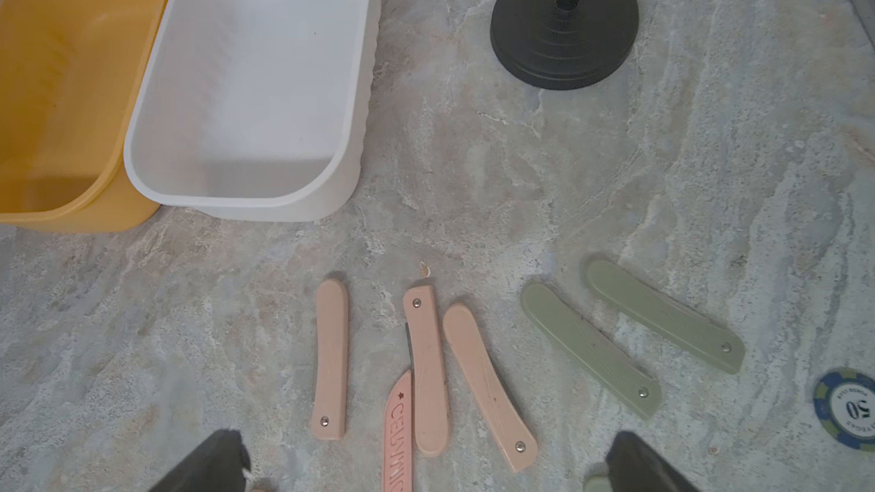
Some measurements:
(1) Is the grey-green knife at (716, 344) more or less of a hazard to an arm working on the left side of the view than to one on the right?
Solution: Less
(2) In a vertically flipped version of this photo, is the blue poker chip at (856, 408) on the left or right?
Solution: Right
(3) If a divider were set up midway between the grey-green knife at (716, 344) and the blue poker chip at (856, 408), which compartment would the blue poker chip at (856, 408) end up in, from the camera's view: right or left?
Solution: Right
